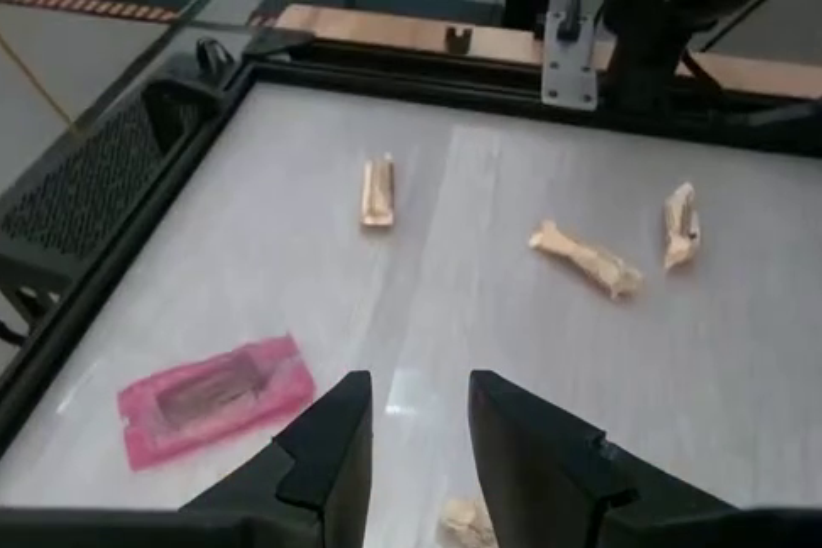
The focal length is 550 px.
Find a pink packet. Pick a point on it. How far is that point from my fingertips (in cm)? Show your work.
Where the fingertips would meet: at (422, 406), depth ≈ 11.0 cm
Pink packet: at (210, 398), depth ≈ 32.7 cm
Ahead = object depth − fingertip depth = 32.7 − 11.0 = 21.7 cm
Right of the fingertips ≈ -10.6 cm
Down from the fingertips ≈ 3.4 cm
Distance = √(ahead² + right² + down²) = √(21.7² + (-10.6)² + 3.4²) = 24.4 cm
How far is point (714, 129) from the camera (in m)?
0.488
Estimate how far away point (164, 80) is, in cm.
49.0
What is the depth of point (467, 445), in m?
0.314
